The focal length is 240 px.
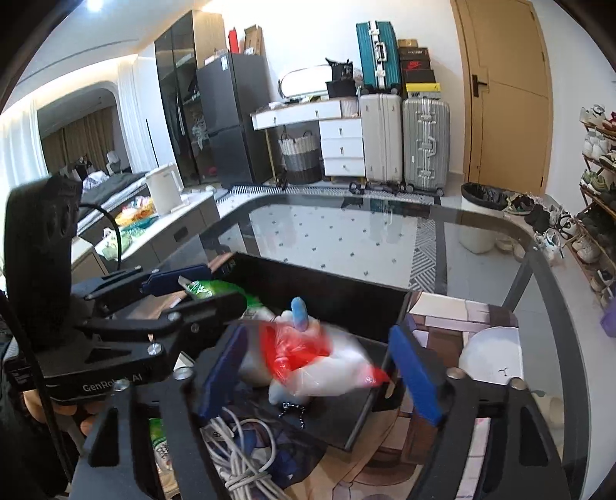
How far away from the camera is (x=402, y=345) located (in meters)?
0.093

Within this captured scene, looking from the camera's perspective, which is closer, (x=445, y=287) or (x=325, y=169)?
(x=445, y=287)

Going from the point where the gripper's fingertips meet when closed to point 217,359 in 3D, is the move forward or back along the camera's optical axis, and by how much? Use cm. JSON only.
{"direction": "back", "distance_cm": 5.1}

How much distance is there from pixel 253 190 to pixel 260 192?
134mm

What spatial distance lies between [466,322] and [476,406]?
0.198 m

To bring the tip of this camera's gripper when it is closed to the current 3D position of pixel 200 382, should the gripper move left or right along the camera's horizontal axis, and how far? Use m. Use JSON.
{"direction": "left", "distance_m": 0.042}

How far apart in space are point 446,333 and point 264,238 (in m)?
0.343

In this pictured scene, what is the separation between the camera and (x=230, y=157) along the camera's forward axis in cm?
209.5

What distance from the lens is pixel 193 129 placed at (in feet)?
6.893

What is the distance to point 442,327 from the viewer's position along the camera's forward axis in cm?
21.7

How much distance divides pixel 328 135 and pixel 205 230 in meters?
1.562

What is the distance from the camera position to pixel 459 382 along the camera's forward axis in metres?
0.063

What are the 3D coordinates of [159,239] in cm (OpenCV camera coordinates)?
(-65.6, -11.3, 79.8)

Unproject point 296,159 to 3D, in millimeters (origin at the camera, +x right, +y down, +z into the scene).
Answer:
(-204, -937, 1910)

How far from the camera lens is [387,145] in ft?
5.032

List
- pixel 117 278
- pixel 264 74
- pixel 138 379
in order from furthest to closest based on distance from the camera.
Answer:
pixel 264 74 > pixel 117 278 > pixel 138 379

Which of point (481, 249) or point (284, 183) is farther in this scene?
point (284, 183)

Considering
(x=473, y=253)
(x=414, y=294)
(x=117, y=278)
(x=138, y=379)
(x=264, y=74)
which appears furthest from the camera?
(x=264, y=74)

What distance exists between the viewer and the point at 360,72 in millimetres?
1339

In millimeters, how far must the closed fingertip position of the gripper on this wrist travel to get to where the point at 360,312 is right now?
73

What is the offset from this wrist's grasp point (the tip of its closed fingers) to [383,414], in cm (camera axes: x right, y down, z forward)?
(4.9, 8.2, 2.8)

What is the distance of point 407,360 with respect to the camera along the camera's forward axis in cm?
8.7

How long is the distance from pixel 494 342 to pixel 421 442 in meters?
0.130

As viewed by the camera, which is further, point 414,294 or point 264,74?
point 264,74

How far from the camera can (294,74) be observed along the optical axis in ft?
5.538

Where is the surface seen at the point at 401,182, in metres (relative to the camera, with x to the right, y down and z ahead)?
(0.642, -0.659, 1.701)

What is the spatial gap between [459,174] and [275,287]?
2.264 metres
